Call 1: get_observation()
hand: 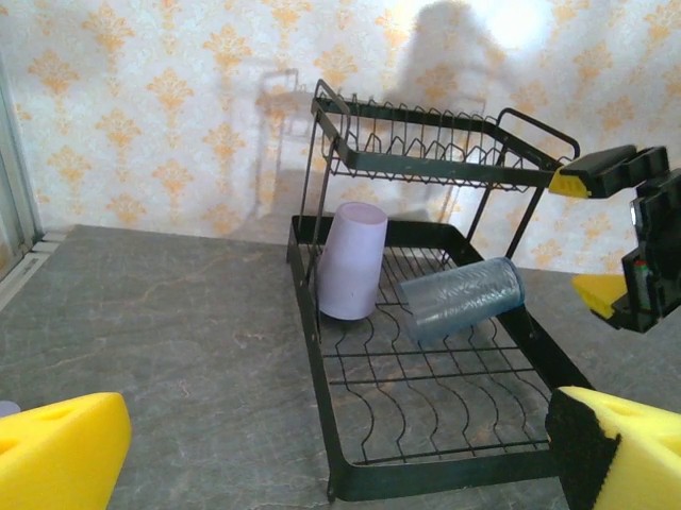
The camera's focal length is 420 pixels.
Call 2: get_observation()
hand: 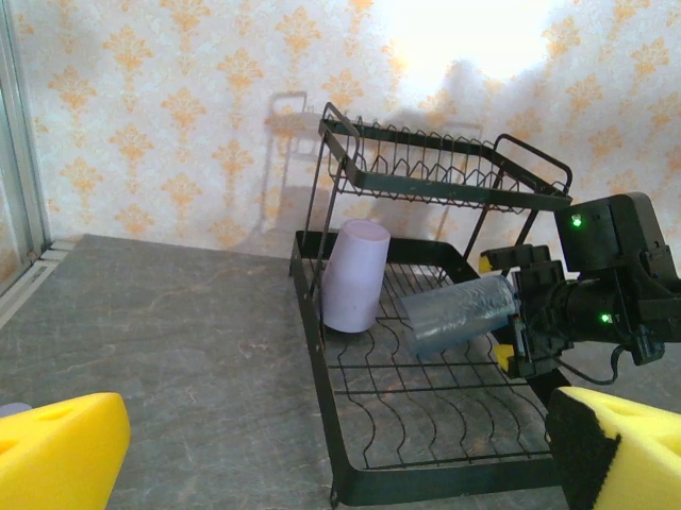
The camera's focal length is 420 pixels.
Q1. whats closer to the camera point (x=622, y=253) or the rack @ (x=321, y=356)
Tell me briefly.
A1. Point (x=622, y=253) is closest.

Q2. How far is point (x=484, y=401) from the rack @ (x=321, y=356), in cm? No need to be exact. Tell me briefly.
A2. Estimated: 21 centimeters.

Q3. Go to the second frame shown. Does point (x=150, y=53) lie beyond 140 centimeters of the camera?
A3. nope

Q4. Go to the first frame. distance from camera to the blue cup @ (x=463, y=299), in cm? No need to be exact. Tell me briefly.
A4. I'd estimate 50 centimeters.

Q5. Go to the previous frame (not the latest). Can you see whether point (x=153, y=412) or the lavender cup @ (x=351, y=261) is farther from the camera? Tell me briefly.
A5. My answer is the lavender cup @ (x=351, y=261).

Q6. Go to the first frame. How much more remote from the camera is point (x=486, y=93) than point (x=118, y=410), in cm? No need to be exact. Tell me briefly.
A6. 50 centimeters farther.

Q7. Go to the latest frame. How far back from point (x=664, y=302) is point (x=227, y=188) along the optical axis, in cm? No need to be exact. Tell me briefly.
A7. 34 centimeters.

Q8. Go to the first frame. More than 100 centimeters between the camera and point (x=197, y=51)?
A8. nope

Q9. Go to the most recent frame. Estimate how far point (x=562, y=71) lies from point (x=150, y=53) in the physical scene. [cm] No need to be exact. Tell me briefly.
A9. About 57 centimeters apart.

